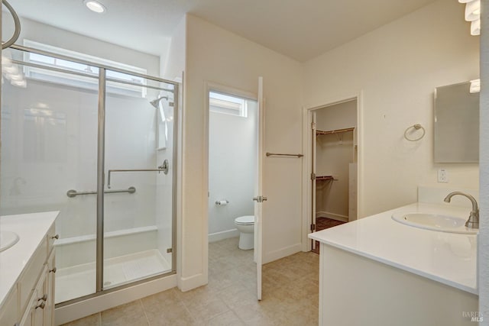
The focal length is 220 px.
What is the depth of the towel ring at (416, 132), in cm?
205.1
